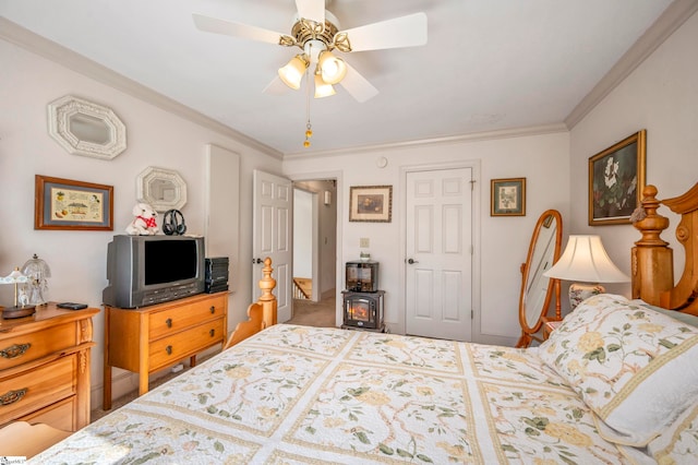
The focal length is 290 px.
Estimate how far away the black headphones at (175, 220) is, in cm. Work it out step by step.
Endpoints: (174, 209), (174, 235)
Actual span ≈ 22.0 cm
Apparent span = 235 - 209 = 26 px
Distance from the camera = focal length × actual span / apparent span = 290 × 22.0 / 26 = 245.4 cm
